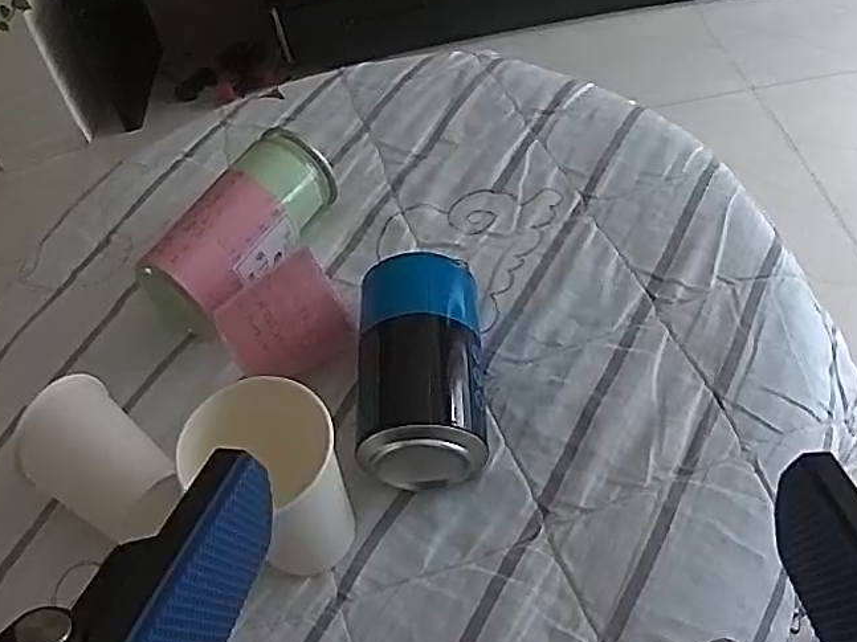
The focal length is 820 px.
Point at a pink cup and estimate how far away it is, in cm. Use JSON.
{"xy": [286, 321], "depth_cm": 43.0}
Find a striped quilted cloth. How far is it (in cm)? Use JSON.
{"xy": [602, 540], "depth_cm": 37.2}
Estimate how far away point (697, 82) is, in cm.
175.2
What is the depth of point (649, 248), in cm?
49.4
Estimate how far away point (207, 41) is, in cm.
215.0
